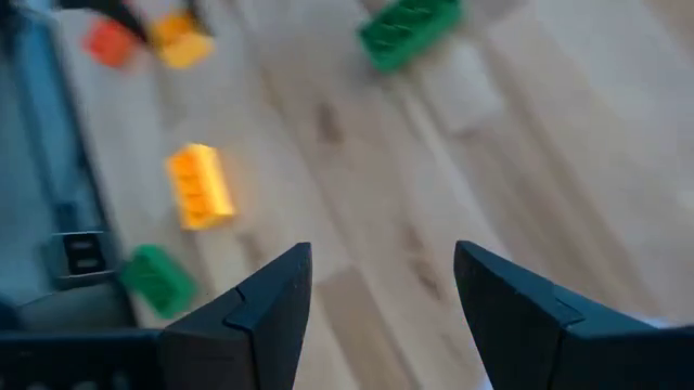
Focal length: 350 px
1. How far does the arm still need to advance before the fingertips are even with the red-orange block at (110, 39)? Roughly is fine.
28 cm
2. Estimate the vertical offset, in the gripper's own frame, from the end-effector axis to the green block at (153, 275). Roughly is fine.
11 cm down
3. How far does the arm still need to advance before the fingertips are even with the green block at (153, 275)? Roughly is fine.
16 cm
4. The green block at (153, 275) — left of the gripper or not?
Yes
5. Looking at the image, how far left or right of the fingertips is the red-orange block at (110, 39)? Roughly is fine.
25 cm left
